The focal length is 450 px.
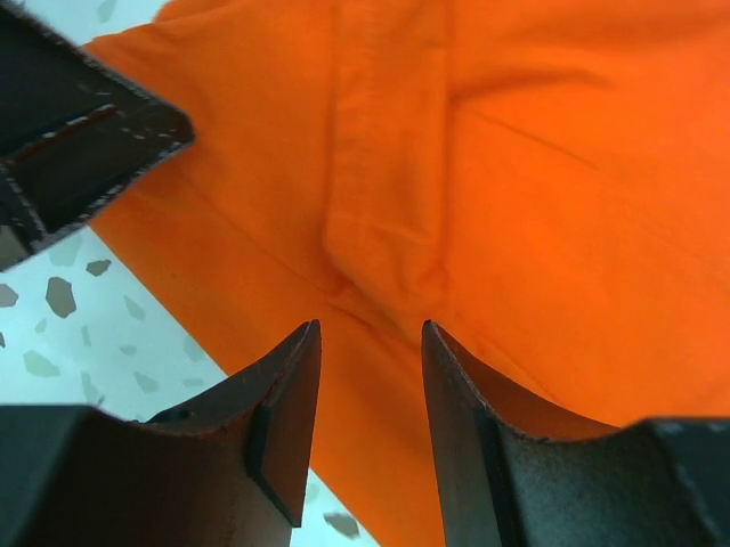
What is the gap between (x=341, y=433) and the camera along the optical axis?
0.726ft

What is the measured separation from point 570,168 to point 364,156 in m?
0.097

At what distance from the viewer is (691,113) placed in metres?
0.206

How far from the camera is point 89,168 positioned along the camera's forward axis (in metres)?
0.142

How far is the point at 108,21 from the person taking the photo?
0.223 m

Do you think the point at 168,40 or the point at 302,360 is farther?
the point at 168,40

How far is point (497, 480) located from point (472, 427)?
0.045ft

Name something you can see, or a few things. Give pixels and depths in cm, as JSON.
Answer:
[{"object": "shirt", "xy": [548, 171], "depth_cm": 21.1}]

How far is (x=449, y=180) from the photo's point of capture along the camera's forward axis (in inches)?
8.33

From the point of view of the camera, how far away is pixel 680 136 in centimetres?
20.6

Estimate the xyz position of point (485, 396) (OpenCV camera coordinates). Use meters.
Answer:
(0.021, 0.022, 0.086)

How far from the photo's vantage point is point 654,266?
0.210 meters

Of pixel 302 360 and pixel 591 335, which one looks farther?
pixel 591 335

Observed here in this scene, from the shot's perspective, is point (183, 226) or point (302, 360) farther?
point (183, 226)

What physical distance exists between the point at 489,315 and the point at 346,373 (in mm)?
75

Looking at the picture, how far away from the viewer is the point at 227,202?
0.707 ft

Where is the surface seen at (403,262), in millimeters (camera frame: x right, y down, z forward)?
(13, -8, 207)
